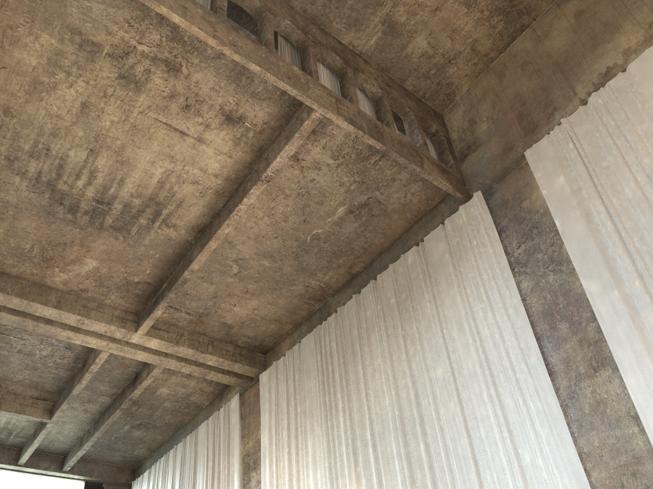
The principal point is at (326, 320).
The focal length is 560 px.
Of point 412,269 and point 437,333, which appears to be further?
point 412,269

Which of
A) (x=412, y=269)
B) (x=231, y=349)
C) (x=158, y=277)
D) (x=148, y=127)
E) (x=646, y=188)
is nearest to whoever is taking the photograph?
(x=646, y=188)

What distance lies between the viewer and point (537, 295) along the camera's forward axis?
8789mm

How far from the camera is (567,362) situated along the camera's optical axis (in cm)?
801

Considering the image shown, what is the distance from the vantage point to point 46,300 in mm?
12304

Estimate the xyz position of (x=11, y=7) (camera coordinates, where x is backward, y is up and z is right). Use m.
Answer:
(-7.79, 4.35, -4.38)

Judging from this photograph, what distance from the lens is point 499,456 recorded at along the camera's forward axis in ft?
27.1

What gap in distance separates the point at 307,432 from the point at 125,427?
8580 millimetres

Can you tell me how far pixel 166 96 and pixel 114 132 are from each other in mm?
1187

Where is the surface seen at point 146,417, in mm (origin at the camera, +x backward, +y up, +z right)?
(-17904, -3110, -5755)

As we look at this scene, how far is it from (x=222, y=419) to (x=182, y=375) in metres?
1.69

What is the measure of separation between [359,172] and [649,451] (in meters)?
6.70

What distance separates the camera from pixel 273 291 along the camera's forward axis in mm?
13308

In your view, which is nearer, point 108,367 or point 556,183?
point 556,183

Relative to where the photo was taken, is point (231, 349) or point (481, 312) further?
point (231, 349)

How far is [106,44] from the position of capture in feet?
27.2

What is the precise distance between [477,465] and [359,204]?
5.57 meters

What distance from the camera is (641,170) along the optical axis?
7854 millimetres

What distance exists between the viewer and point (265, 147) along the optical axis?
9994 millimetres

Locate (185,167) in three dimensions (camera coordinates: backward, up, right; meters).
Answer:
(-10.21, 2.78, -2.56)

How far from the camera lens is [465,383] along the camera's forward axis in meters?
9.22

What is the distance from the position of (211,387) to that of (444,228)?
901 centimetres

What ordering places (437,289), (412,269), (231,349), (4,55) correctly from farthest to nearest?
(231,349) > (412,269) > (437,289) > (4,55)
